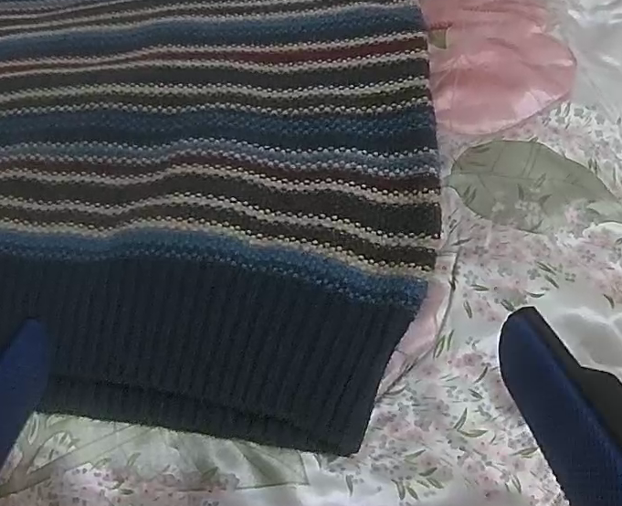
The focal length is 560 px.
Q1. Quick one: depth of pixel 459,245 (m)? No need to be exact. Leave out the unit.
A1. 0.32

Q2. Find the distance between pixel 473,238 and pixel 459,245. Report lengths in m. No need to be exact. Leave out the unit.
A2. 0.01

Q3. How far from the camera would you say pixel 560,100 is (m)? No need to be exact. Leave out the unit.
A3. 0.35

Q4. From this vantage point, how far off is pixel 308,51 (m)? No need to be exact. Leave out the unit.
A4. 0.39

